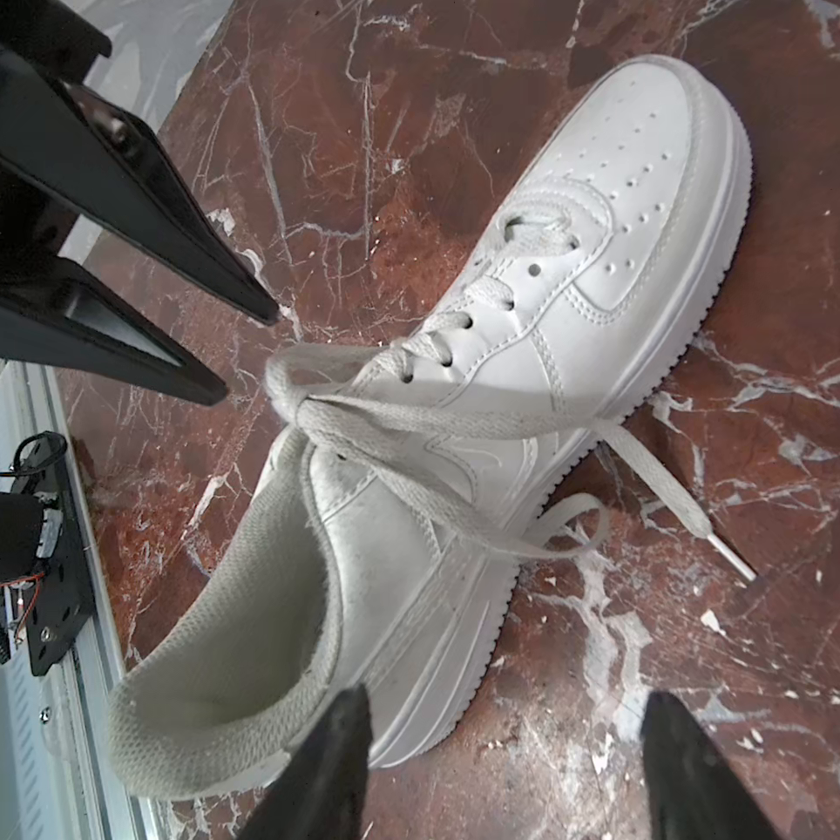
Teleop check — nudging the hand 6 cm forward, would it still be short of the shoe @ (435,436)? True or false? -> True
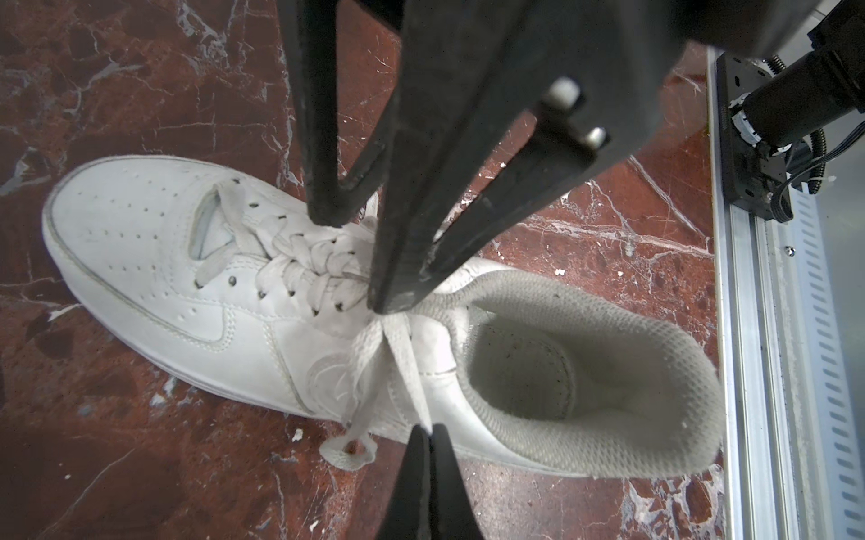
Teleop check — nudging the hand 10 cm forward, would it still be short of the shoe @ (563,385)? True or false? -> False
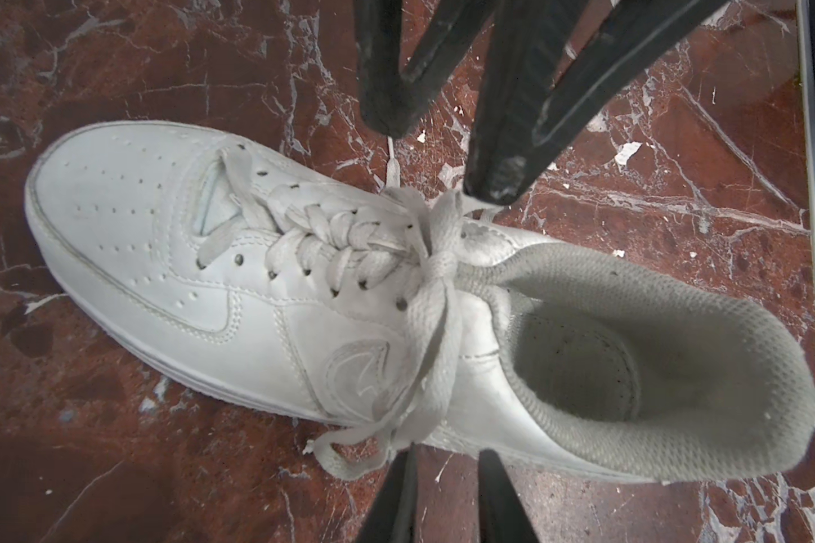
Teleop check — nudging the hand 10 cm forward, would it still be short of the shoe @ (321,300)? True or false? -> False
